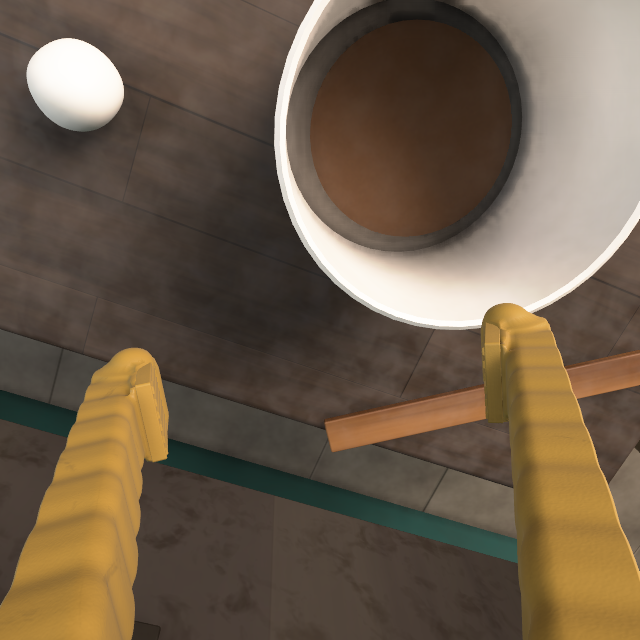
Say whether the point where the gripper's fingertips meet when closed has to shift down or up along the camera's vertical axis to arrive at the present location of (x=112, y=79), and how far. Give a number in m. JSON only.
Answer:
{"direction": "up", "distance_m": 0.271}

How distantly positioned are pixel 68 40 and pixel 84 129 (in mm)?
84

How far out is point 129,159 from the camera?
0.613 m

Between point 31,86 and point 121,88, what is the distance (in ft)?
0.279

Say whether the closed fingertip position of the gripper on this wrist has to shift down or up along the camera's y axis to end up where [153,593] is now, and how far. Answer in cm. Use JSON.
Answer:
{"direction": "down", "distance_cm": 31.1}

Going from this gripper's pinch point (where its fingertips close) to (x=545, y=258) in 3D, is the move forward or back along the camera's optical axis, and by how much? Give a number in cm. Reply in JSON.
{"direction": "forward", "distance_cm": 24.3}

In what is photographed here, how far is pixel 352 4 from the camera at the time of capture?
0.498 metres

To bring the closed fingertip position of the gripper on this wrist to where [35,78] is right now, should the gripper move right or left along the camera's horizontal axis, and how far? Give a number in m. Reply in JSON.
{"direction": "left", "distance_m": 0.280}

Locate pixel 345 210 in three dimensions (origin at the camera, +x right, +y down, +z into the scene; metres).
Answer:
(0.030, -0.129, 0.606)

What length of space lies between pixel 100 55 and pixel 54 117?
3.12 inches

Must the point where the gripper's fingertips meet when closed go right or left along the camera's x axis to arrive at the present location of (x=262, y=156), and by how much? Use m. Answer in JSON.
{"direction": "left", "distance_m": 0.070}

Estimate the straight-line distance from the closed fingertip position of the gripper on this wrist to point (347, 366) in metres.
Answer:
0.500

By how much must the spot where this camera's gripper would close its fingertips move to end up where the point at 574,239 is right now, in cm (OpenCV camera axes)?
(22.7, -9.4, 22.7)

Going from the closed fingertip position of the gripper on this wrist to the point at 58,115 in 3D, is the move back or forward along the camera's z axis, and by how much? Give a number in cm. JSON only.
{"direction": "forward", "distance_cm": 29.1}

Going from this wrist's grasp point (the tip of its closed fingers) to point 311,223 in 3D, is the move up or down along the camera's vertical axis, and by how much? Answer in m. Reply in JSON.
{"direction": "up", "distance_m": 0.115}

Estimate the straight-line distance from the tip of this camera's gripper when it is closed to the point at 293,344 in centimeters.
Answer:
48.1

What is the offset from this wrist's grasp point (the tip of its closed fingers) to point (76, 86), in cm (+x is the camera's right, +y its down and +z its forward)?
(-24.0, -25.1, 27.2)

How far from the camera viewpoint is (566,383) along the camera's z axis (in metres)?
0.151

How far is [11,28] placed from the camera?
55.8 cm

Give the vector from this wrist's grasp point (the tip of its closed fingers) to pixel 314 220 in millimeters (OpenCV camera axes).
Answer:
(-6, -131, 330)
